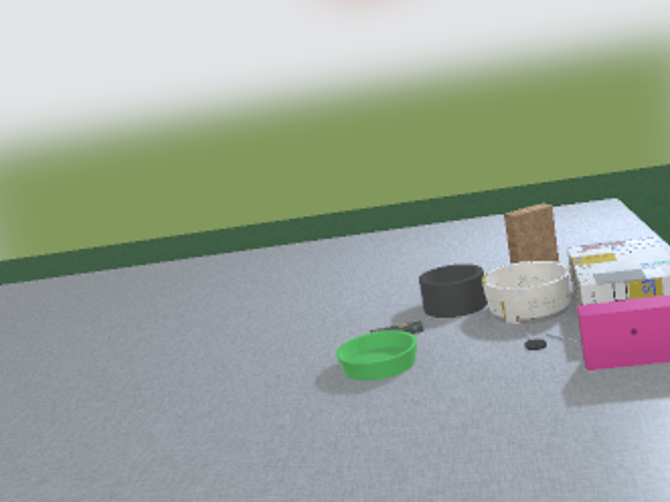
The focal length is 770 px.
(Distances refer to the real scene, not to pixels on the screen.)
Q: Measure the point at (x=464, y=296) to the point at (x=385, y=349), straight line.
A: 0.146m
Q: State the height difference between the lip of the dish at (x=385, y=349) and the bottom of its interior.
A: 0.019m
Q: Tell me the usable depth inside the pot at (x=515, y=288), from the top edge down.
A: 0.046m
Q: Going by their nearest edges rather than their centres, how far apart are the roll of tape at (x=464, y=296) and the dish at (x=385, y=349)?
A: 0.105m
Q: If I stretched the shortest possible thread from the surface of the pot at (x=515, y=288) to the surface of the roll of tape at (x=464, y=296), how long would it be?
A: 0.009m
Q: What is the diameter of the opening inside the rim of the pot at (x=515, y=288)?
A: 0.109m
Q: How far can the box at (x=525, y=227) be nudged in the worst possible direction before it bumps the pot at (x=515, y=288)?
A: 0.104m
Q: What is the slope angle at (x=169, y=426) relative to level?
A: 0°
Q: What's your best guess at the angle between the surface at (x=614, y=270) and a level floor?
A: 0°
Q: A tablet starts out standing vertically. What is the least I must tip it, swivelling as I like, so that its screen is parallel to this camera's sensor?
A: 14°
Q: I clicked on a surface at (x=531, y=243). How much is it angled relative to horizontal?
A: 90°
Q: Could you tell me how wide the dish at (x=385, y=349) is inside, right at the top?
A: 0.090m
